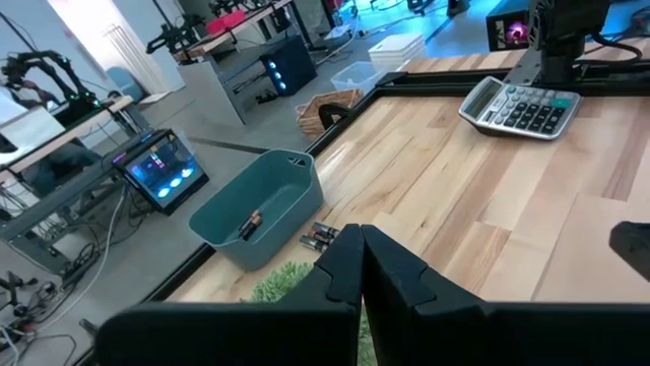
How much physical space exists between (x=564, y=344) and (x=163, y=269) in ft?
7.954

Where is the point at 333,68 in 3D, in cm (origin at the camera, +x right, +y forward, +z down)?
(6.3, 394.2, -140.9)

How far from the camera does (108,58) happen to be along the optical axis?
485.3cm

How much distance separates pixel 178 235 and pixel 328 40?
10.871 feet

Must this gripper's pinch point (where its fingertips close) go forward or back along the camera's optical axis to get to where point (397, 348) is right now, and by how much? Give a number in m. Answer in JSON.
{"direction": "back", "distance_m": 0.045}

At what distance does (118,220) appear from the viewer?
306.9cm

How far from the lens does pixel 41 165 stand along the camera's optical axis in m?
2.605

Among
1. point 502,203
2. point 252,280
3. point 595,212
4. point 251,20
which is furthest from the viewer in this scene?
point 251,20

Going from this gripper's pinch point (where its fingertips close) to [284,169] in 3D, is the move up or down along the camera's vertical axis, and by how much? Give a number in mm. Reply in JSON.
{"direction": "up", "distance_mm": 50}

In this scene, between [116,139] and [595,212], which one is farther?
[116,139]

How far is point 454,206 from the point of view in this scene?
1.437 feet

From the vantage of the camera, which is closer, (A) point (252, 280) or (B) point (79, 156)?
(A) point (252, 280)

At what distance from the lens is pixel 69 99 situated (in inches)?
100.56

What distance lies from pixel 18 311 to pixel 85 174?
1062 mm

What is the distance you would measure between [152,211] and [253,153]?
1025 millimetres

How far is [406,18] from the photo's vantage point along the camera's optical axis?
4.150 meters

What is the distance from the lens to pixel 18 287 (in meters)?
2.657

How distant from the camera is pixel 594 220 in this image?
34.8 cm

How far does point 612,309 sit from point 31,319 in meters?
3.236

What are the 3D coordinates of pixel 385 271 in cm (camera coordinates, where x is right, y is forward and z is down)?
(1.3, 7.2, 1.9)

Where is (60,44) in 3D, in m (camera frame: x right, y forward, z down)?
(-3.676, 4.469, -1.947)

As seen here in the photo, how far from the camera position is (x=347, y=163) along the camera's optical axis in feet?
2.035

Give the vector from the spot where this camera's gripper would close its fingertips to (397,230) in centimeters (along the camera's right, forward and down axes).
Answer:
(8.3, 33.6, 4.0)

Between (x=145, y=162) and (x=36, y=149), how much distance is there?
66.8 centimetres

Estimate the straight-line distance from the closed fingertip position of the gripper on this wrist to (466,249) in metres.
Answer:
0.316

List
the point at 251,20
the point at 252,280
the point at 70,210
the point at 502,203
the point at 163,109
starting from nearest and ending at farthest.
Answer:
the point at 502,203, the point at 252,280, the point at 70,210, the point at 251,20, the point at 163,109
